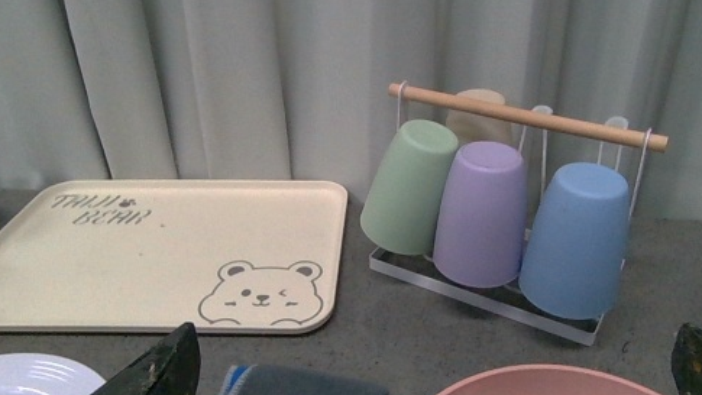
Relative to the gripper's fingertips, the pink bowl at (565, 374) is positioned 10.3 cm to the right, 18.6 cm down and 17.1 cm forward.
